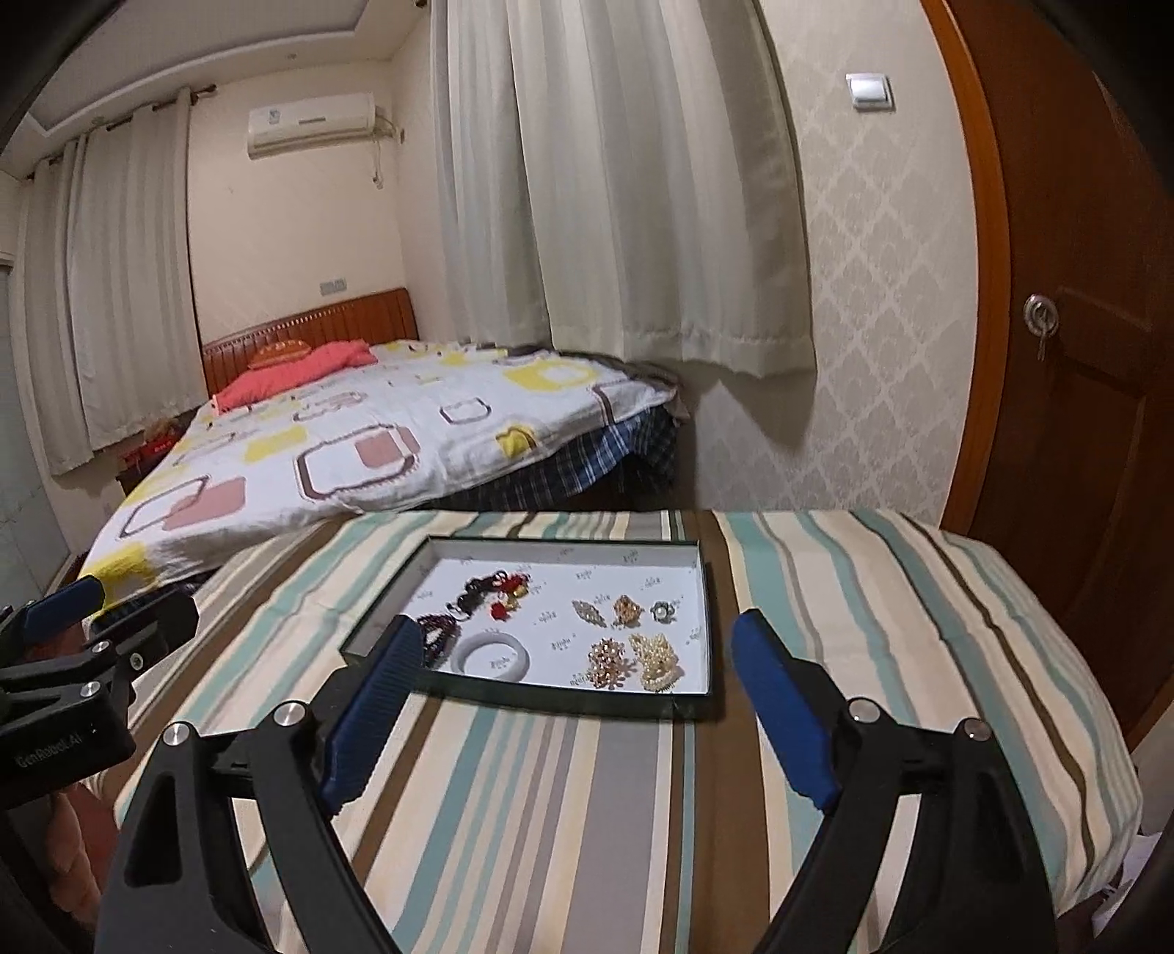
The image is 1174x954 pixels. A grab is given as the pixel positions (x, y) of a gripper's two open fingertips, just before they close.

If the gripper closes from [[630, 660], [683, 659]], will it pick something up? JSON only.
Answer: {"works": true}

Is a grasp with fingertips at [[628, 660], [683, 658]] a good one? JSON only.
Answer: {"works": true}

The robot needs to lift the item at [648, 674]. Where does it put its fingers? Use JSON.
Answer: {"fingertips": [[628, 663], [685, 661]]}

